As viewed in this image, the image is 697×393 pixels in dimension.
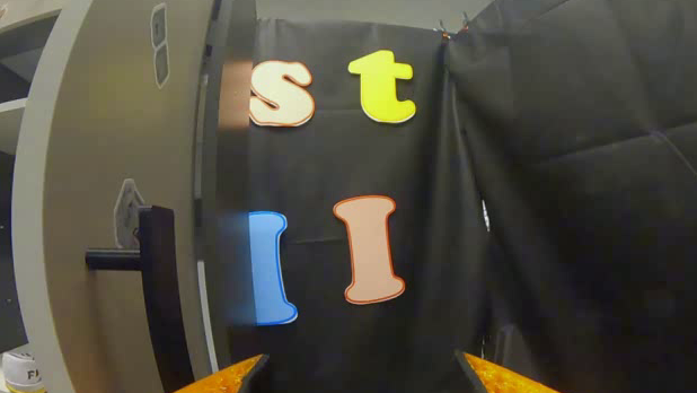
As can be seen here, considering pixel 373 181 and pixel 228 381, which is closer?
pixel 228 381

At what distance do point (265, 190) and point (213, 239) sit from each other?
0.616 meters

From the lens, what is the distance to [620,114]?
48.3 centimetres

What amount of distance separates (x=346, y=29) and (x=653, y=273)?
1151 millimetres

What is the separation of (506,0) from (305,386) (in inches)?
53.15

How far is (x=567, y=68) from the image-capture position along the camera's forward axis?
0.608 m

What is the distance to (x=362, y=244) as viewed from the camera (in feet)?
3.176

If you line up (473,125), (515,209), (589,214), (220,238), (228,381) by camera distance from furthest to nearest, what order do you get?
1. (473,125)
2. (515,209)
3. (589,214)
4. (220,238)
5. (228,381)

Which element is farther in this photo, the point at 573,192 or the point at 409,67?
the point at 409,67

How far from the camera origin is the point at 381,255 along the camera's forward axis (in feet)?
3.197

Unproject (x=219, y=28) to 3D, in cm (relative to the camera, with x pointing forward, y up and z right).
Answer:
(35.9, 22.2, -15.2)

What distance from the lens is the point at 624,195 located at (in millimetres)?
481

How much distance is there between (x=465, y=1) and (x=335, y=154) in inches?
34.28

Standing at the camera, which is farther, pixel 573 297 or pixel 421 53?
pixel 421 53

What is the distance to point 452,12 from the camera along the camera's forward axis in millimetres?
1154

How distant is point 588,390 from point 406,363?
535 mm

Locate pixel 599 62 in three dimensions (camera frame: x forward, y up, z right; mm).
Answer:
(520, 298, 475)

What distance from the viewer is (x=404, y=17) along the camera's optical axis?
1.145 metres

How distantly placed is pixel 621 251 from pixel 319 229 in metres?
0.719

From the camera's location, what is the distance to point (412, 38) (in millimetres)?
1140

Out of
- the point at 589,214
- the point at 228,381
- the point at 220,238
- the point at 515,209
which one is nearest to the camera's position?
the point at 228,381

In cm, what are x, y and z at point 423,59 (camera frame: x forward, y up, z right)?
(113.1, 53.4, 25.2)

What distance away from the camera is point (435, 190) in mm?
1045
